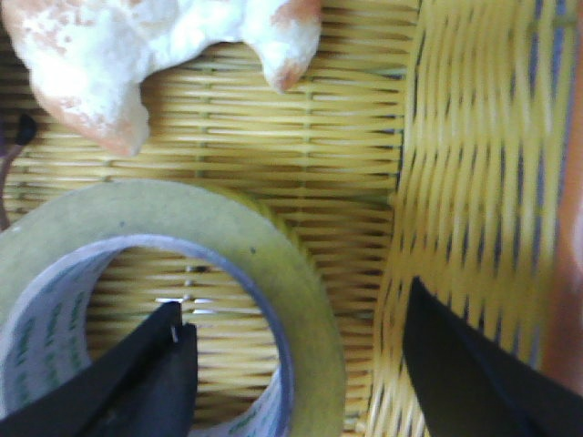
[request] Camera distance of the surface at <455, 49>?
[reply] 15 cm
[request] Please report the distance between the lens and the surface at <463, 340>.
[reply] 9 cm
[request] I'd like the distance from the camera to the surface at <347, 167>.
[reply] 17 cm
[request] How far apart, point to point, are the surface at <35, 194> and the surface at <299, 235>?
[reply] 10 cm
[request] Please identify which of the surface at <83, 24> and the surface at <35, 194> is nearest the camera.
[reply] The surface at <83, 24>
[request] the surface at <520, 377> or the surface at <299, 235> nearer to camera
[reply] The surface at <520, 377>
